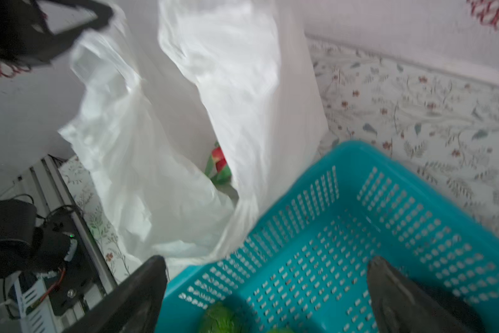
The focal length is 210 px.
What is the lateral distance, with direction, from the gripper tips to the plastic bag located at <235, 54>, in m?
left 0.020
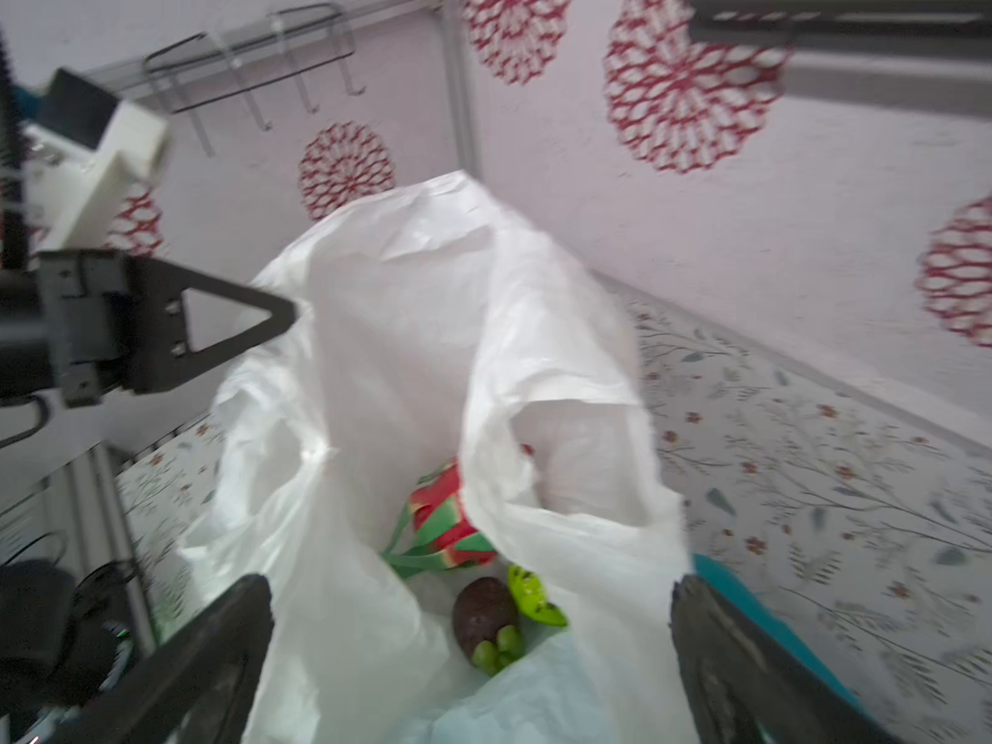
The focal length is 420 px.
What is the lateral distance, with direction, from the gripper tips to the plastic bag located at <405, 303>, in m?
left 0.048
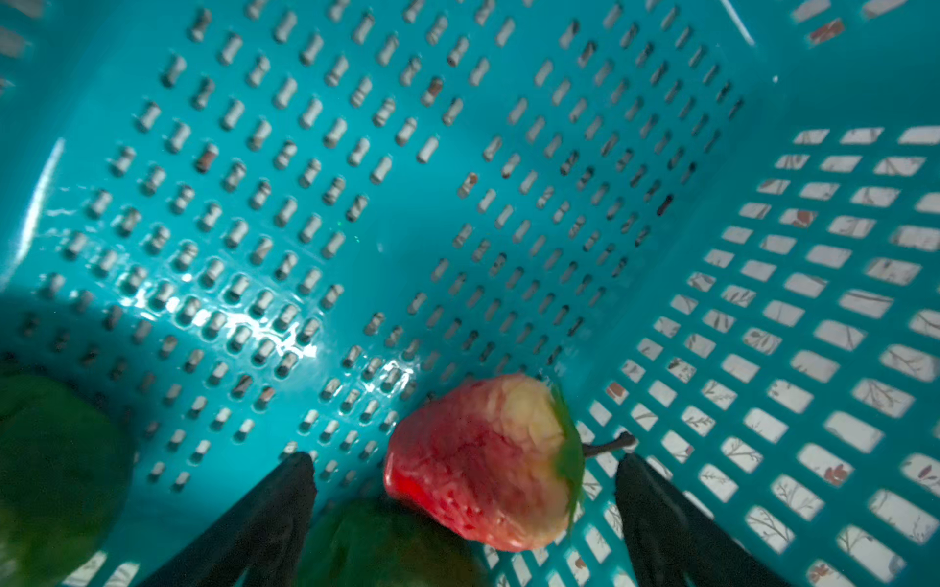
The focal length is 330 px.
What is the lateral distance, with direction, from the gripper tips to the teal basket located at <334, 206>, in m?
left 0.046
